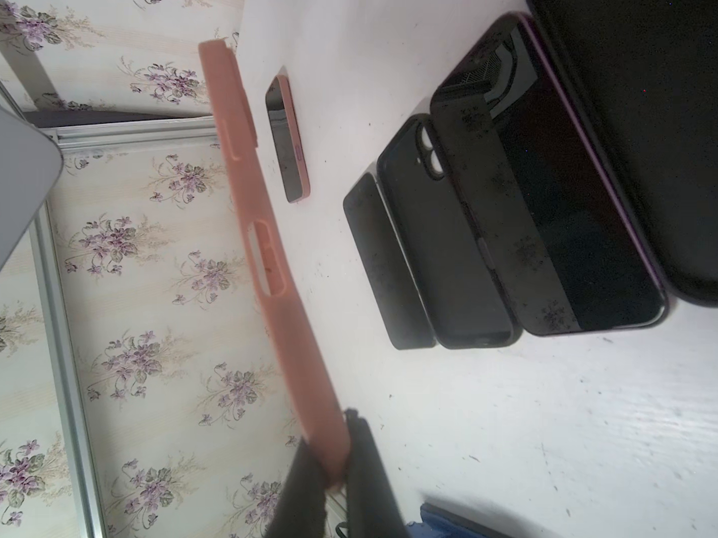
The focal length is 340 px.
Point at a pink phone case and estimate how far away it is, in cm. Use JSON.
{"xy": [293, 340], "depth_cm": 8.4}
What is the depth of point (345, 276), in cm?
40.1
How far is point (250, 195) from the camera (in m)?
0.101
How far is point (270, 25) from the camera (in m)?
0.452
